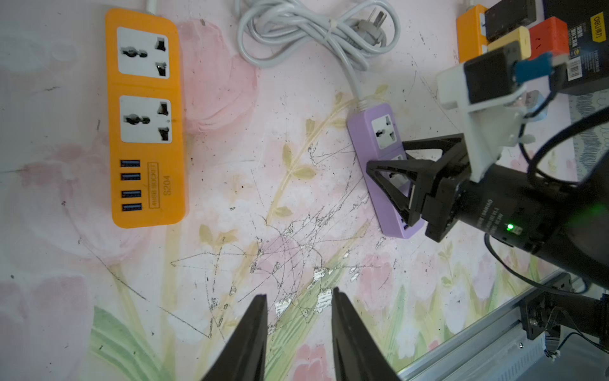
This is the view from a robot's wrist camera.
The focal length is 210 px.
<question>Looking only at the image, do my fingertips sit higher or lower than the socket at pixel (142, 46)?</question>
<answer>lower</answer>
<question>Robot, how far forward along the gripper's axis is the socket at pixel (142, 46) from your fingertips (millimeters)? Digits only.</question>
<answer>136</answer>
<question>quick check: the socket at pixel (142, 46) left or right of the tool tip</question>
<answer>left</answer>
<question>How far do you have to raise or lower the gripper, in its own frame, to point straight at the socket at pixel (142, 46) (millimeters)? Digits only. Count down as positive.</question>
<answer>-104</answer>
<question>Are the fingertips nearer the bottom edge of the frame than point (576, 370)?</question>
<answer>no</answer>
